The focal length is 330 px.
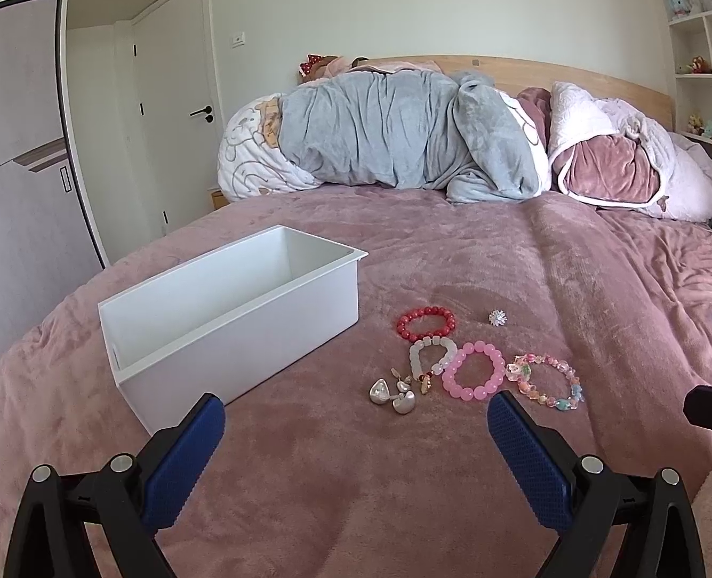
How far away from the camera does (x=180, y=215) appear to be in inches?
90.19

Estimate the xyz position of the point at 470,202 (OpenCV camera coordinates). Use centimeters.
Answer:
(30.4, -23.2, 81.3)

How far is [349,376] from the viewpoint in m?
0.320

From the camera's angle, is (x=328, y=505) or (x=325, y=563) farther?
(x=328, y=505)

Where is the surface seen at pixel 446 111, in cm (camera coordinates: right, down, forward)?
(27.0, -53.2, 85.1)

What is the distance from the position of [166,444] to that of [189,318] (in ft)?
1.231

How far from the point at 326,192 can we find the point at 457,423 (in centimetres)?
90.8

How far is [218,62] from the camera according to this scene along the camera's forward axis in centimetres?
154.4

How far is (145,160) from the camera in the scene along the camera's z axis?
2.068 m

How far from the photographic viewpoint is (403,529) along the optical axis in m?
0.175

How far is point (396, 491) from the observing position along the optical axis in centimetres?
20.2

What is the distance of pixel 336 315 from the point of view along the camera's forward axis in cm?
38.3

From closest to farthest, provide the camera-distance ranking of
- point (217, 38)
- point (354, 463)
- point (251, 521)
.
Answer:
point (251, 521) → point (354, 463) → point (217, 38)

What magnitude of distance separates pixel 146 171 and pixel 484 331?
2708 mm

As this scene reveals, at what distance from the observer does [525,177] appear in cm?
72.0

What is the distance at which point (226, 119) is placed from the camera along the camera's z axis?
5.719ft

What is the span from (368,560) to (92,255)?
1.907 m

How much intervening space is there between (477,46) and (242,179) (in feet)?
3.936

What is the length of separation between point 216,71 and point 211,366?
6.807 ft

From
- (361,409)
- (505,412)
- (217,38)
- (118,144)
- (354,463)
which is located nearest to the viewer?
(505,412)

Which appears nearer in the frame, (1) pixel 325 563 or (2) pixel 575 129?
(1) pixel 325 563

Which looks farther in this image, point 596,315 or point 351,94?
point 351,94

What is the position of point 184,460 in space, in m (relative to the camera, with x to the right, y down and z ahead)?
(-0.047, 0.047, 0.072)
